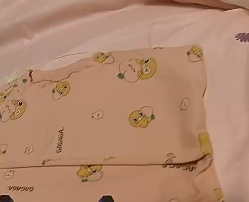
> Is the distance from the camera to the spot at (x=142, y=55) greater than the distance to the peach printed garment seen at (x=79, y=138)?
Yes
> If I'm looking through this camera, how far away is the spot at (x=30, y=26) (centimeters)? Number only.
43.4
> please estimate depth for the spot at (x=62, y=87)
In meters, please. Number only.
0.290
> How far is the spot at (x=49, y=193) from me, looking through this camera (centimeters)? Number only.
19.0
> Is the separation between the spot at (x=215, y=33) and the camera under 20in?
Yes
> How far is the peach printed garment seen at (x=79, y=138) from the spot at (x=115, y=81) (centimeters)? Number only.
8.0
